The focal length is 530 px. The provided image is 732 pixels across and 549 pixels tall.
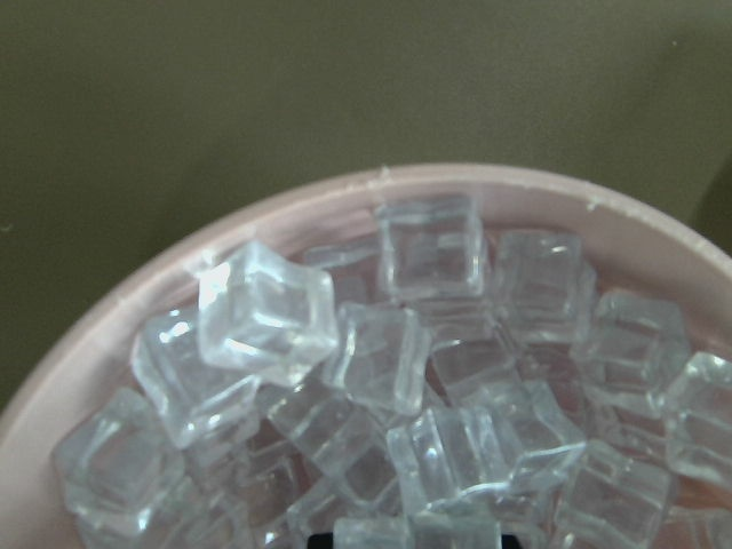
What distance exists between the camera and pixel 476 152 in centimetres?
20.4

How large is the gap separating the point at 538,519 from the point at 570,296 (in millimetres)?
69

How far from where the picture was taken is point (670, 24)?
0.700 feet

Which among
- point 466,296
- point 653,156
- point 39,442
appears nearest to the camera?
point 39,442

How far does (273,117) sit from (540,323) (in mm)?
120

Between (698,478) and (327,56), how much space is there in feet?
0.58

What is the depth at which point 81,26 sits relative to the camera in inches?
7.20

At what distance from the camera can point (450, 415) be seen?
14.2 centimetres

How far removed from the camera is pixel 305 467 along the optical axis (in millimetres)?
159

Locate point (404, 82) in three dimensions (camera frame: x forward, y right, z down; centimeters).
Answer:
(19.9, 1.4, -7.2)

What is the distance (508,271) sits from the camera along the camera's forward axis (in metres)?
0.13

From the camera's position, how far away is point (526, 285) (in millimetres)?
131

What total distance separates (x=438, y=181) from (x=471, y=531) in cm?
7.7

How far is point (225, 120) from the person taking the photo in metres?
0.19

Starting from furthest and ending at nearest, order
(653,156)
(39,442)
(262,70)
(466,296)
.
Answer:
(653,156), (262,70), (466,296), (39,442)

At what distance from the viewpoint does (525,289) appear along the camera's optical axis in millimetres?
131

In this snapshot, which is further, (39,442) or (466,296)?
(466,296)

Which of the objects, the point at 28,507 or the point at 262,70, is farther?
the point at 262,70

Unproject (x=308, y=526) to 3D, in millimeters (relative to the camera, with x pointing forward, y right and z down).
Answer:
(157, -18, 75)

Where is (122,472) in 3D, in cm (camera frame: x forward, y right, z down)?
(12.2, -5.6, 4.6)

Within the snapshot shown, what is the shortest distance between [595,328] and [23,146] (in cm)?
19.2

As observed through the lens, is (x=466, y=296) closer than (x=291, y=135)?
Yes

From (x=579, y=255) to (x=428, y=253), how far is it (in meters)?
0.04
